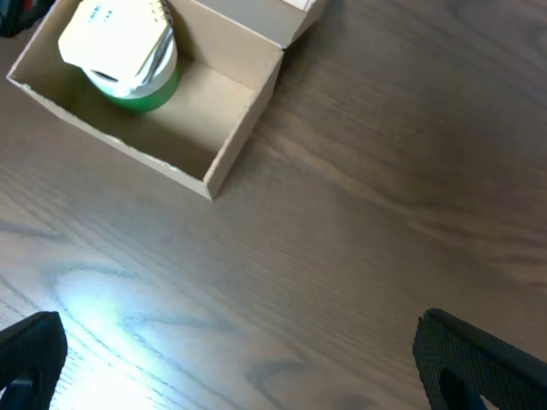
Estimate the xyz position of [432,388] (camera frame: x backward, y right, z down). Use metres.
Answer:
(-0.092, 0.037, 0.044)

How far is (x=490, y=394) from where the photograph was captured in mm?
72

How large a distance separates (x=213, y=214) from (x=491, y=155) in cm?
31.2

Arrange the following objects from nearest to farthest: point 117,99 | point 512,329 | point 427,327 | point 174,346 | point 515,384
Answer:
point 515,384
point 427,327
point 117,99
point 174,346
point 512,329

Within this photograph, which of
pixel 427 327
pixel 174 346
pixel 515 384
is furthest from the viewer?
pixel 174 346

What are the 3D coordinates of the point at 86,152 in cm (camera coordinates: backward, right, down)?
(-37.8, -20.2, -5.7)

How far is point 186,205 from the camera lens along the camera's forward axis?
385mm

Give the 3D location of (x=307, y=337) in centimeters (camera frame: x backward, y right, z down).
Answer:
(-38.4, 3.3, 13.6)

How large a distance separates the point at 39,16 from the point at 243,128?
22.3 cm

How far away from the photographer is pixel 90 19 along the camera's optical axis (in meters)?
0.297

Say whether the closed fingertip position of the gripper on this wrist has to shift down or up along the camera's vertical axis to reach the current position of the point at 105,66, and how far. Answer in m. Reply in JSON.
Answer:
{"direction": "up", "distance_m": 0.150}

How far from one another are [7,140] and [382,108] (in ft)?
1.349

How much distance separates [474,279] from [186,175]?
32.2cm

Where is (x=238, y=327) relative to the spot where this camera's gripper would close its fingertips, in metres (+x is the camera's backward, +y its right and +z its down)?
(-0.282, -0.027, 0.091)

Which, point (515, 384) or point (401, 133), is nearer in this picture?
point (515, 384)

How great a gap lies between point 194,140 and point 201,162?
0.082ft

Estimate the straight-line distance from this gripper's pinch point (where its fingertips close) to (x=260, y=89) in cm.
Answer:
25.0

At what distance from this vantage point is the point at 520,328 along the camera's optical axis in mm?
410

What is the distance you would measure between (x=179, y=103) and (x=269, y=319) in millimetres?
250

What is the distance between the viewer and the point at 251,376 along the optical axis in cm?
37.3

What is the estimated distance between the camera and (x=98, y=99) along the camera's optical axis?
1.267 ft

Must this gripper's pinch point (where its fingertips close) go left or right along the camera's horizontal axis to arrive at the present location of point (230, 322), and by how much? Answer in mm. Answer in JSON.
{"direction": "left", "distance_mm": 35}

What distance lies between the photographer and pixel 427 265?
407 millimetres

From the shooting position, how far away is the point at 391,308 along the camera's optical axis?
397mm

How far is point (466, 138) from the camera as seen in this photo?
0.429 metres

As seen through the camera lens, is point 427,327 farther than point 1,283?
No

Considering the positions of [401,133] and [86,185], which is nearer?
[86,185]
